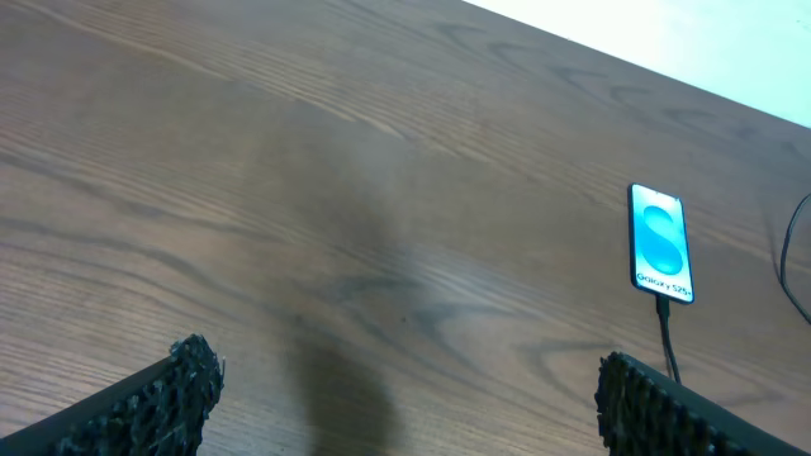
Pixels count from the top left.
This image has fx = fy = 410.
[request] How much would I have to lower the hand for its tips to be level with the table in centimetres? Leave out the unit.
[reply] 27.5
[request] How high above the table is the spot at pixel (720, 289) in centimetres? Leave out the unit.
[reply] 0.0
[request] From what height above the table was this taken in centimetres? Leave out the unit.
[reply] 37.2
